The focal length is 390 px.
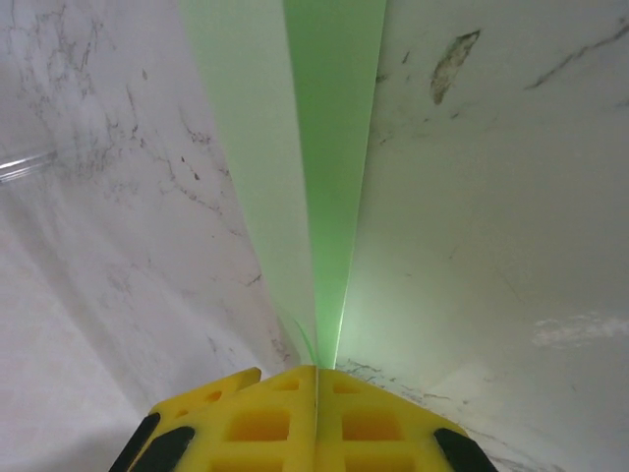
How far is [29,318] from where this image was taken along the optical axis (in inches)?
25.34

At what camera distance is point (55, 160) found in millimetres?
316

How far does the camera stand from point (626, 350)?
0.075 m

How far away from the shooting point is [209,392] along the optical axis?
5.58 inches

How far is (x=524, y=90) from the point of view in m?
0.067

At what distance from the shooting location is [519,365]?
0.094 metres

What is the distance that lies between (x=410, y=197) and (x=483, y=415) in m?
0.068

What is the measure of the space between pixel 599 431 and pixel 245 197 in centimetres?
12.0

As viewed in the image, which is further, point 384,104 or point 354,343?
point 354,343

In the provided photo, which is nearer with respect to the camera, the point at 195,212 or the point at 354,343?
the point at 354,343

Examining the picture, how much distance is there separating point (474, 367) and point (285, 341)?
0.301 feet

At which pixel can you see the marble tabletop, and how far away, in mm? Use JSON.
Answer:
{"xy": [472, 197], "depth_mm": 83}

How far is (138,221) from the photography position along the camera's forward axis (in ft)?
0.792

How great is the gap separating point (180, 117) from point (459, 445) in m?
0.141

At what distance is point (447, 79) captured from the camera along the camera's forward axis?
0.245 ft

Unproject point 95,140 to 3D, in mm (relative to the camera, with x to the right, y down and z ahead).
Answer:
(-129, -58, 226)

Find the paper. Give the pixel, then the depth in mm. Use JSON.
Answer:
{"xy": [329, 147], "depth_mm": 100}

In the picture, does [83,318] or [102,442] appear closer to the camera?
[102,442]

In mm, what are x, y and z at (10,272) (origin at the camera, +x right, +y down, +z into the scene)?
(-518, 57, 652)
